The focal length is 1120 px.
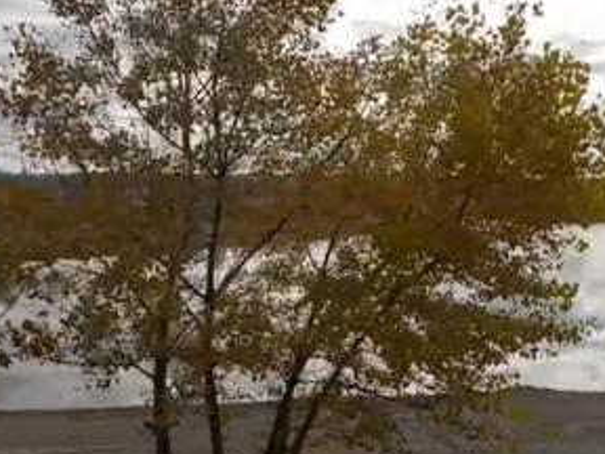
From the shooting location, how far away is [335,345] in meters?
12.9

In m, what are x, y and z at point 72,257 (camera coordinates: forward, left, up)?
(13.31, 2.66, -0.36)

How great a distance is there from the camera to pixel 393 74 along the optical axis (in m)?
13.3

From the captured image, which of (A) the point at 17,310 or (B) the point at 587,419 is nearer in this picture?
(B) the point at 587,419

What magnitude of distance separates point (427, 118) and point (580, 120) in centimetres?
174

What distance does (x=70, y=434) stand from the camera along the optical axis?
30.6m

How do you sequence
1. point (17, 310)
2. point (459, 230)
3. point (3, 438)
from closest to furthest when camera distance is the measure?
1. point (459, 230)
2. point (3, 438)
3. point (17, 310)

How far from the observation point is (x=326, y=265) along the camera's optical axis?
1338 centimetres

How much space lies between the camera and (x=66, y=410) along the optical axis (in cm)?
3454

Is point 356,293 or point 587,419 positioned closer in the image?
point 356,293

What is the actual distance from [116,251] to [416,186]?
3.57 m

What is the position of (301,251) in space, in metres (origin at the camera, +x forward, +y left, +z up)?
(13.52, 0.01, -0.29)

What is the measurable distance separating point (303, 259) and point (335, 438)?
7.33ft

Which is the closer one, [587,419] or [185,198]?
[185,198]

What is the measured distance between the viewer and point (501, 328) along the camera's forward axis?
12.6 m

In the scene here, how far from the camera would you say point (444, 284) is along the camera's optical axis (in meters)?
13.2

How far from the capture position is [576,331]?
42.6ft

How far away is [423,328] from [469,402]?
3.45 feet

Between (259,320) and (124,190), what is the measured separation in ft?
7.17

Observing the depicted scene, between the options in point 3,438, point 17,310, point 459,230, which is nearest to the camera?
point 459,230

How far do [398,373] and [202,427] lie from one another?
1882 centimetres

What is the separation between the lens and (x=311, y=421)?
44.7 ft

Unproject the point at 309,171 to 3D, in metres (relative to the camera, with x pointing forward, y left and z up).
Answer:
(13.13, -0.09, 0.65)
